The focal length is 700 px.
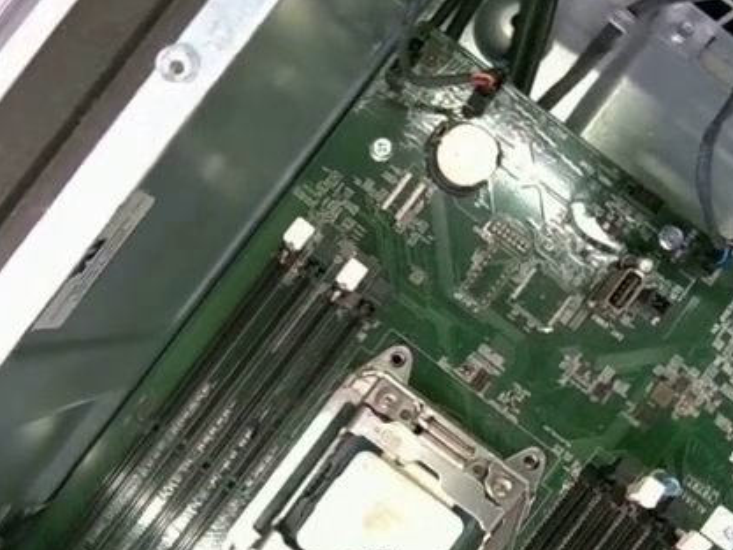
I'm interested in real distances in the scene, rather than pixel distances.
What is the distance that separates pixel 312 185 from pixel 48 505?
0.14 meters

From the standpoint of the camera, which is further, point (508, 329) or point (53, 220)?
point (508, 329)

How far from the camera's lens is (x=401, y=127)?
0.772 feet

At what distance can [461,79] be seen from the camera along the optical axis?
8.60 inches

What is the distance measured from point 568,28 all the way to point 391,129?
0.08m

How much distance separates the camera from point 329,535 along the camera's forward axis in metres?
0.22

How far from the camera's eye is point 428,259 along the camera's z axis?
0.764ft

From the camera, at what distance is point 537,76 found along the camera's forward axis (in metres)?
0.26

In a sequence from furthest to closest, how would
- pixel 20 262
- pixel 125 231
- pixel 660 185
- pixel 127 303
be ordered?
pixel 660 185 > pixel 127 303 > pixel 125 231 > pixel 20 262

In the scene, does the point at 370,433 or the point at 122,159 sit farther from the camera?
the point at 370,433

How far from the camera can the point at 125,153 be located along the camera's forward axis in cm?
8.0

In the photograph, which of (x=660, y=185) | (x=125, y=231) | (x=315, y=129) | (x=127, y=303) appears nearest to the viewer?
(x=125, y=231)

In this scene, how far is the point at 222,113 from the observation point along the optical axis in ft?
0.42

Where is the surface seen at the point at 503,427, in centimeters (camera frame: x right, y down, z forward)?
(4.5, 5.1, 23.2)

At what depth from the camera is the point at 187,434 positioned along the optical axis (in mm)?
222

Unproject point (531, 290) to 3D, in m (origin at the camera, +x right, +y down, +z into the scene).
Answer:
(0.055, 0.005, 0.235)

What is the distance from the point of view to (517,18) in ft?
0.82

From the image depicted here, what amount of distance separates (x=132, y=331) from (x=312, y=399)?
69 mm

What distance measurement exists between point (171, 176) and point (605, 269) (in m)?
0.16

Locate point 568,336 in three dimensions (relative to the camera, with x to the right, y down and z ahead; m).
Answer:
(0.067, 0.021, 0.234)

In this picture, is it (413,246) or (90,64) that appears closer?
(90,64)

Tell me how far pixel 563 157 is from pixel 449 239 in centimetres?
4.7

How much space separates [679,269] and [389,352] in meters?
0.10
